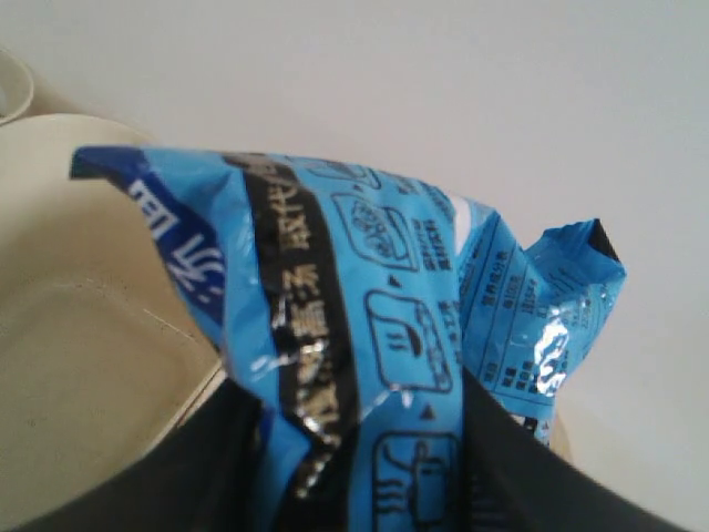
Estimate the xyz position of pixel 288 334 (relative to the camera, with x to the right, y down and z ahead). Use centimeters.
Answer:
(-0.9, 1.3, 7.5)

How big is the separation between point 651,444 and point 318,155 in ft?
0.835

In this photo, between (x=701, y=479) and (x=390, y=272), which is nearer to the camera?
(x=390, y=272)

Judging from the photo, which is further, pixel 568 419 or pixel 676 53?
pixel 568 419

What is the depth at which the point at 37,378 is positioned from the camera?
351 millimetres

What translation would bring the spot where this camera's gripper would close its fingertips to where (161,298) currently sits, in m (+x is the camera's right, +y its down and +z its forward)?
(-0.141, 0.009, 0.285)

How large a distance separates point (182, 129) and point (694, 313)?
0.300m

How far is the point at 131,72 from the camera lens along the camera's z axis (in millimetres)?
334

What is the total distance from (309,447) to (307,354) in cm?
1.2

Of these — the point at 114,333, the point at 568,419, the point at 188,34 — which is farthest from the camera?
the point at 114,333

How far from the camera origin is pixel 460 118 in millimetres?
266

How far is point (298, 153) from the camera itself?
31.5cm

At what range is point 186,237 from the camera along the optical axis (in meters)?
0.080

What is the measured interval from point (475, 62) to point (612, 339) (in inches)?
6.42

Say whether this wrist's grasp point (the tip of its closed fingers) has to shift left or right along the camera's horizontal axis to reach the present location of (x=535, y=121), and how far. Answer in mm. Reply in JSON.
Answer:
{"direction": "right", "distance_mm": 84}

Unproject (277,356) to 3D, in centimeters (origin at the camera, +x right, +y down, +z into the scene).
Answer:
(-1.0, 1.5, 7.5)

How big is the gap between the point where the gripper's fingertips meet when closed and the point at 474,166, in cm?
18.1

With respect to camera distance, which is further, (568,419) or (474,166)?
(568,419)

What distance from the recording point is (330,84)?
28.4 cm

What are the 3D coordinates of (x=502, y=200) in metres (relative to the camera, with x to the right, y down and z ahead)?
(0.076, -0.022, 0.278)

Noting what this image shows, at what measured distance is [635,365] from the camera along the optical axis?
0.296 meters

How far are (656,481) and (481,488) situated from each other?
1.086 ft

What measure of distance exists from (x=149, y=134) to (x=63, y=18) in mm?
82

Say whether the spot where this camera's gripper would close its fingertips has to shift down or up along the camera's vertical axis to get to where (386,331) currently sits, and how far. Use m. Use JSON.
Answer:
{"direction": "up", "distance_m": 0.019}

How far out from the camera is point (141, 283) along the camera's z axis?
406 mm

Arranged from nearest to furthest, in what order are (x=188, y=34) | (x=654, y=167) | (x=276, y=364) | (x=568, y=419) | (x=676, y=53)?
1. (x=276, y=364)
2. (x=676, y=53)
3. (x=654, y=167)
4. (x=188, y=34)
5. (x=568, y=419)

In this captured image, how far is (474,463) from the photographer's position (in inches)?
2.93
